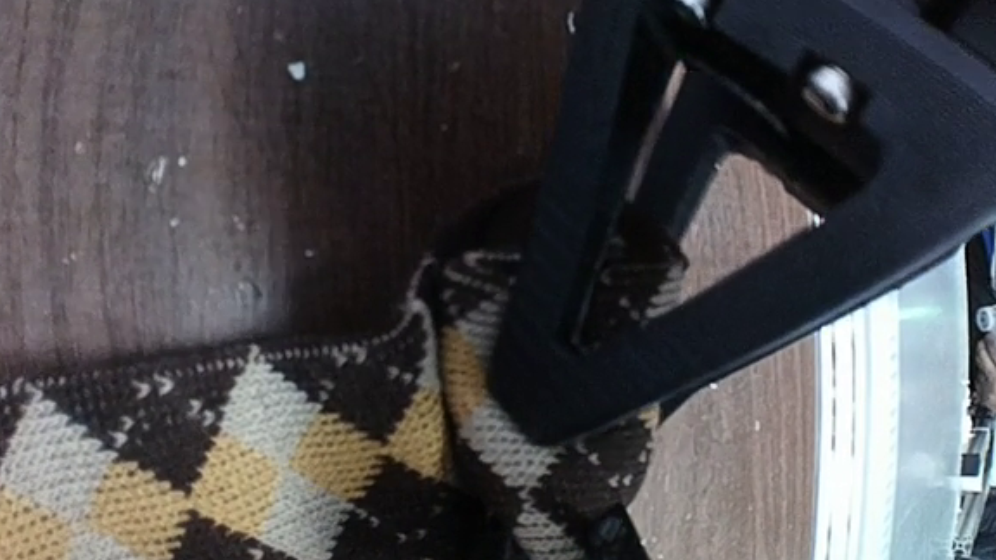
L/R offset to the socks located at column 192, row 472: 47 mm left.
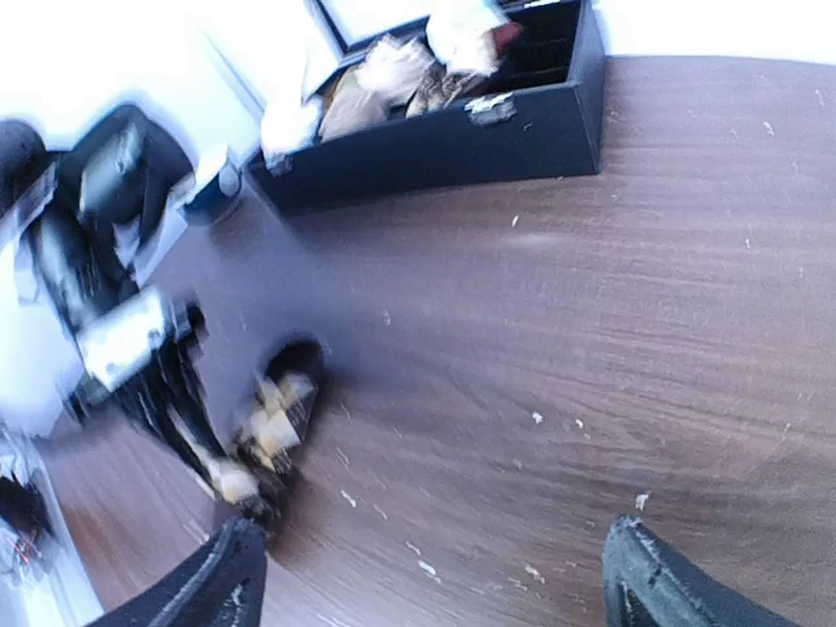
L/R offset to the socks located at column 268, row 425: 103 mm left.
